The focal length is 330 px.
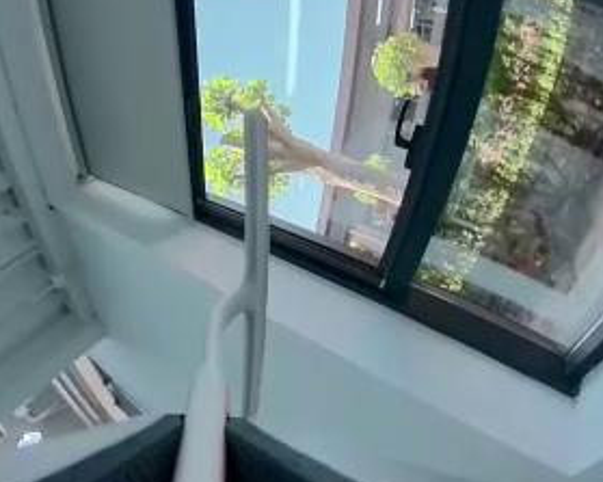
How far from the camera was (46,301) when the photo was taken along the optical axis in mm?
1656

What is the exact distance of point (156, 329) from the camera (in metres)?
1.35

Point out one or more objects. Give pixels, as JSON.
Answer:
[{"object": "window", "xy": [487, 89]}, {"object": "squeegee", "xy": [251, 262]}]

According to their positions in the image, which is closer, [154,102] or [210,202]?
[154,102]

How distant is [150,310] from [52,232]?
76.6cm

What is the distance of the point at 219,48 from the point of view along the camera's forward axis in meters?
0.89

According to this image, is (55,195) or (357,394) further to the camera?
(55,195)

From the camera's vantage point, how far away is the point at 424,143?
755 millimetres

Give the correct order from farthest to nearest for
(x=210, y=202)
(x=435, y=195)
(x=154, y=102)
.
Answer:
(x=210, y=202), (x=154, y=102), (x=435, y=195)

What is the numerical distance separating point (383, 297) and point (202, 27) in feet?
3.18

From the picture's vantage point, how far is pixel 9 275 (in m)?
1.38

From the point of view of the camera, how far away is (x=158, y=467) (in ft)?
0.26

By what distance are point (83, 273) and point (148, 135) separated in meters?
1.06

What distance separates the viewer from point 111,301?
1.53m

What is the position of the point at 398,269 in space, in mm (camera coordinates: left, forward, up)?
(-276, 951, -77)

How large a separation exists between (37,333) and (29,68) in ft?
5.43

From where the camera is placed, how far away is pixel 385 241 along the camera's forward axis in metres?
0.98

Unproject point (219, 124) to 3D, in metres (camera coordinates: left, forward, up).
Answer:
(0.257, 1.035, 0.390)
